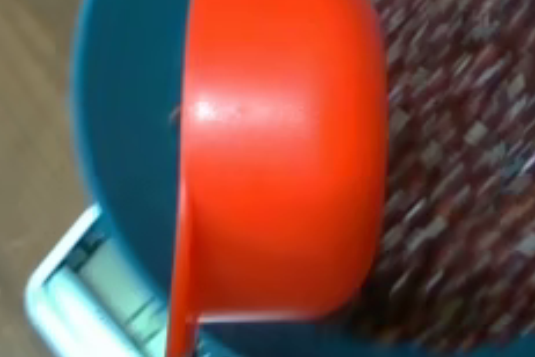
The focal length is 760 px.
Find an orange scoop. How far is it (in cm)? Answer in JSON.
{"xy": [283, 121], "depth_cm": 10.1}
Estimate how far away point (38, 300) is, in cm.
27.4
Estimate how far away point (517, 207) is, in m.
0.19
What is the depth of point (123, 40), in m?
0.20
